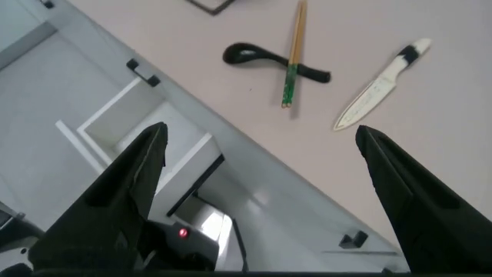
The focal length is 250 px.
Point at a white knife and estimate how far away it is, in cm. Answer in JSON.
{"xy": [381, 85], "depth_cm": 36.8}
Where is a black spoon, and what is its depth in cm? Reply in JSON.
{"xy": [243, 52], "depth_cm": 38.3}
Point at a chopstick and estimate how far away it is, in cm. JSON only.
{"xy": [297, 35], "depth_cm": 41.2}
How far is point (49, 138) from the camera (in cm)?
134.0
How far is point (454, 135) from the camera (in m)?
0.33
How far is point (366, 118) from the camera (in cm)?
34.7
